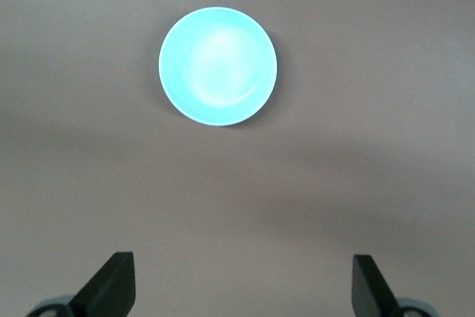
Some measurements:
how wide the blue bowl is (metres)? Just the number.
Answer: 0.122
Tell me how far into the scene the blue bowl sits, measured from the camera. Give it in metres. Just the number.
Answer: 0.409
